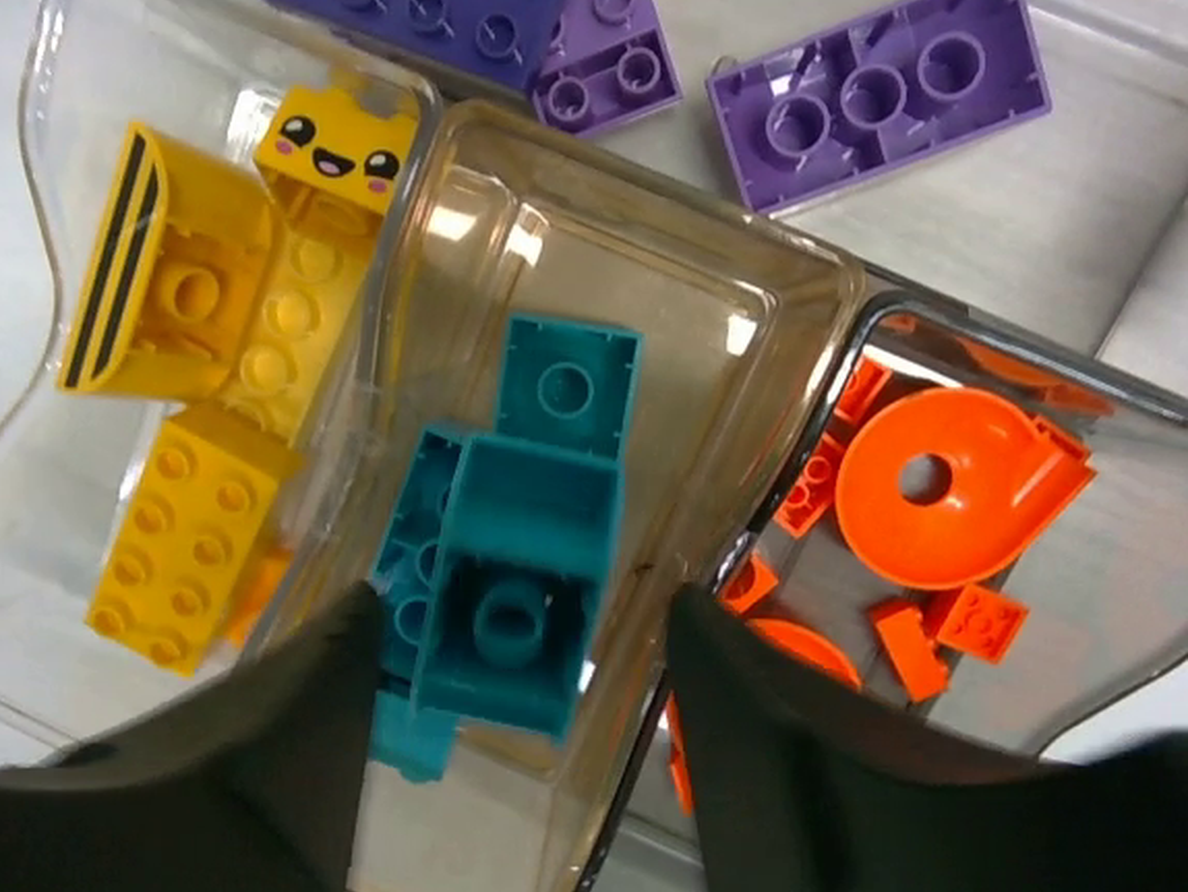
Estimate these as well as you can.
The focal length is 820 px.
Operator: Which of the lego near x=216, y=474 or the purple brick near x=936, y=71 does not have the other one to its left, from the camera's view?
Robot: The lego.
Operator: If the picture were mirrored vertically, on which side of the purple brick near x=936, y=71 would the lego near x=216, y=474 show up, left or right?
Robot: Left.
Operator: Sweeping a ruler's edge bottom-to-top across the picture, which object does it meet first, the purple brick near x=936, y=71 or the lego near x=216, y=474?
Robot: The lego.
